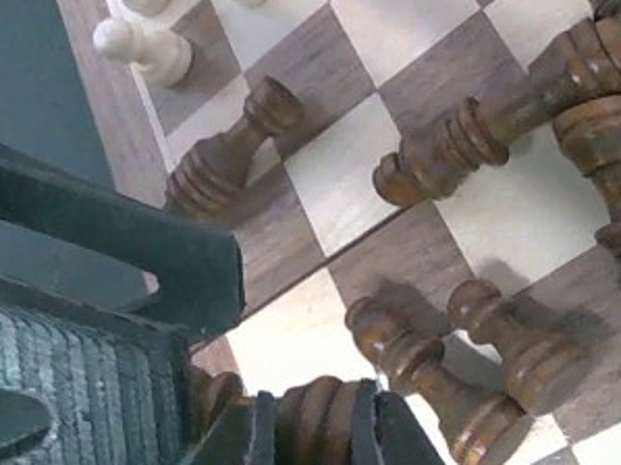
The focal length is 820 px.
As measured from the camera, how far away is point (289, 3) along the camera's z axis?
0.689ft

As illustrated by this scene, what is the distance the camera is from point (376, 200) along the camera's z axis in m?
0.188

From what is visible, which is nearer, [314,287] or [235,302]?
[235,302]

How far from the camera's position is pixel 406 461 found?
7.5 cm

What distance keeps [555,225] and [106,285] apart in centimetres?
14.1

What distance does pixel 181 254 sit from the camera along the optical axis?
0.449ft

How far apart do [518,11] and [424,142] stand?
3.7 cm

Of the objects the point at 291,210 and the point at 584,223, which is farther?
the point at 291,210

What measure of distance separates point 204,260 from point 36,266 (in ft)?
0.500

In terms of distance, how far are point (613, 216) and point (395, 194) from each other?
4.4cm

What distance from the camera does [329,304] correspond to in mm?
192

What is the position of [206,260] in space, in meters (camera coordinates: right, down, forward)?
(-0.017, 0.005, 0.137)

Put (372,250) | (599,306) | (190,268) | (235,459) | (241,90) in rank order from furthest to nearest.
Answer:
(241,90) > (372,250) > (599,306) > (190,268) > (235,459)

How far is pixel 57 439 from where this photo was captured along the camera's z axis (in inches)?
3.57

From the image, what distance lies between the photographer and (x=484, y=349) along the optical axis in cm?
17.0

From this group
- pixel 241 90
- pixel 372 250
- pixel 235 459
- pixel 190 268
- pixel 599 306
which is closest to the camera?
pixel 235 459

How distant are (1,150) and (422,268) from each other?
0.297ft

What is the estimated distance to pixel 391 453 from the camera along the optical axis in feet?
0.252

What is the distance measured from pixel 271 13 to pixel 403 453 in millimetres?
159

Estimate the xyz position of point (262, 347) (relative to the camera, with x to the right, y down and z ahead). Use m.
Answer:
(-0.012, 0.028, 0.202)

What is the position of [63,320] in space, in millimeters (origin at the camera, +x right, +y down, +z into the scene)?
(-27, 9, 88)

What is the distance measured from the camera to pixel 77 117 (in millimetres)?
289

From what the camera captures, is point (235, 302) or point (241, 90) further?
point (241, 90)
